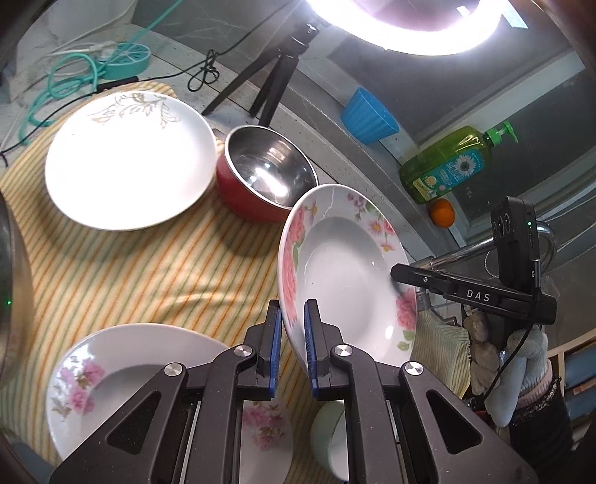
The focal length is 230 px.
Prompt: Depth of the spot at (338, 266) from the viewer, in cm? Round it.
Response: about 19 centimeters

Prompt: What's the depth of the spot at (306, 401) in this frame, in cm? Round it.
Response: about 20 centimeters

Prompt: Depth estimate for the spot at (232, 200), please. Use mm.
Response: about 202 millimeters

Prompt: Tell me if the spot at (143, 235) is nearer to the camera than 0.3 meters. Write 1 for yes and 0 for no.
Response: 1

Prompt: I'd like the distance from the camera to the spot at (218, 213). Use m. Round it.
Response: about 0.22 meters

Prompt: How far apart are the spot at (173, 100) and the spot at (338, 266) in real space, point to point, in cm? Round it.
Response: about 26 centimeters

